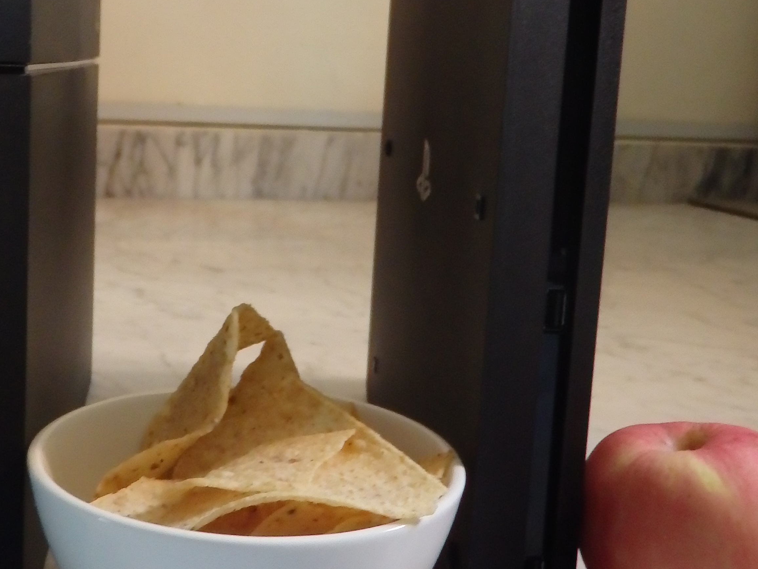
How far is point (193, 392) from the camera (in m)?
0.302
